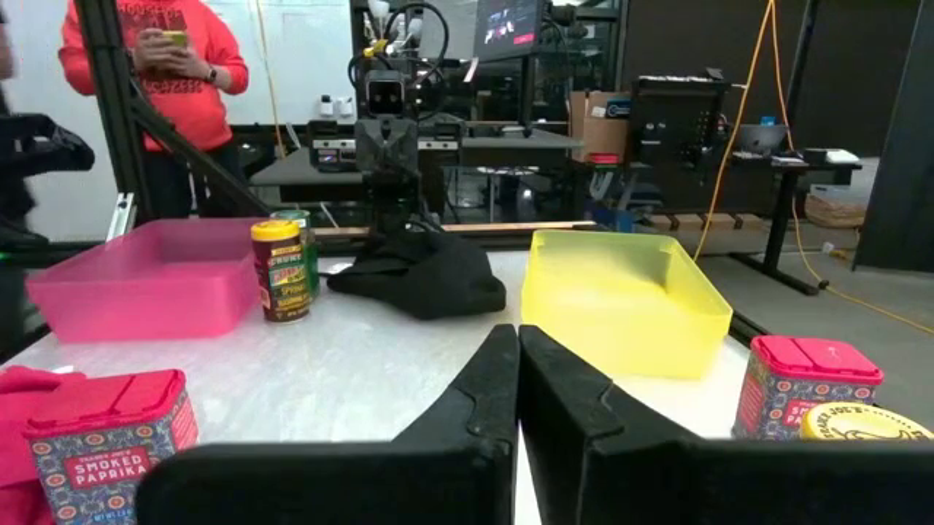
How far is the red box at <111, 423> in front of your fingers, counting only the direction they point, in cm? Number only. 10.3
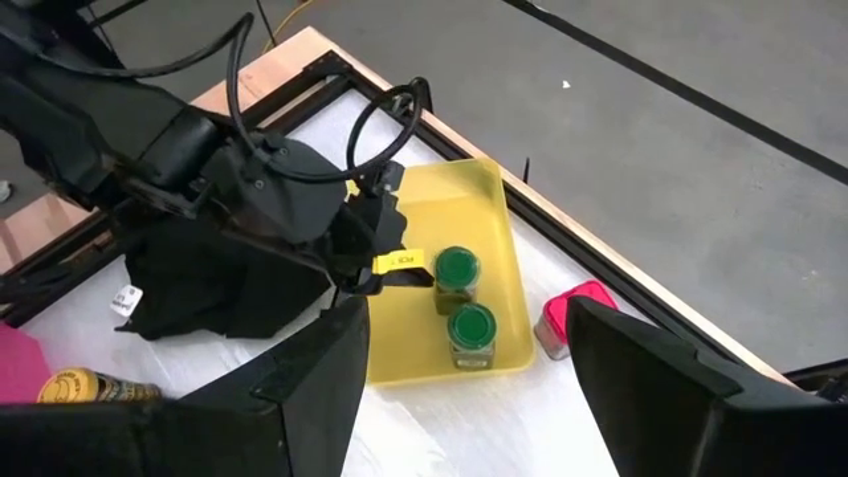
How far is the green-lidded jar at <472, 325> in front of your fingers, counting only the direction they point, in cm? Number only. 24.0
